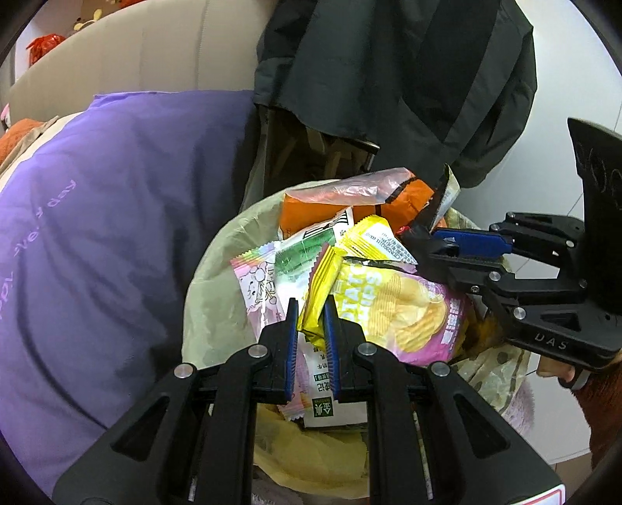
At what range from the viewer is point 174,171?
22.4cm

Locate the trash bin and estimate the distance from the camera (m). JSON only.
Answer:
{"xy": [202, 311], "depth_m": 0.128}

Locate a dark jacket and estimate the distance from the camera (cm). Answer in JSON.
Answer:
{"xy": [408, 78], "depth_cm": 31.3}

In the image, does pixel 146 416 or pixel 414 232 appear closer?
pixel 146 416

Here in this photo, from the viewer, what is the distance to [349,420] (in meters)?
0.114

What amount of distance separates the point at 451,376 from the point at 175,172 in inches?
11.12

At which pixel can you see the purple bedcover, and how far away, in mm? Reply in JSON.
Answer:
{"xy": [117, 218], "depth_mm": 174}

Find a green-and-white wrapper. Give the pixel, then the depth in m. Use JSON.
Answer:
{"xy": [299, 256], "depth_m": 0.143}

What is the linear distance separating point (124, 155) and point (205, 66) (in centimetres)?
39.6

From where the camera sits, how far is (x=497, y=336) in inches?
4.29

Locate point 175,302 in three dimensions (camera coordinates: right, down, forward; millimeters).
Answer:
(-103, 42, 162)

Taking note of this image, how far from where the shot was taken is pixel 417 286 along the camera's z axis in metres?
0.127

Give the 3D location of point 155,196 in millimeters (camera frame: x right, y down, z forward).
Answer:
(-150, -51, 197)

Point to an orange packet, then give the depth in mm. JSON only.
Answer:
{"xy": [311, 210], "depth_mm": 168}

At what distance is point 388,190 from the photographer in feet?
0.513

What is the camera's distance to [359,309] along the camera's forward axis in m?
0.127

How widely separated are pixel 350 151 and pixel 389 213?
2.603 feet

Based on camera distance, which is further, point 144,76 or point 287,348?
point 144,76

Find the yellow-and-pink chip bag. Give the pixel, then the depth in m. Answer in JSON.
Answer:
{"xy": [393, 307], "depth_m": 0.125}

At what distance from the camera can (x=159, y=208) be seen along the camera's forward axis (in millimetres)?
190

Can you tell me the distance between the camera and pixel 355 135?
43.7cm

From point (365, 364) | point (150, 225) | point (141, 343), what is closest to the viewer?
point (365, 364)

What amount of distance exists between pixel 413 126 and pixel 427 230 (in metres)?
0.301
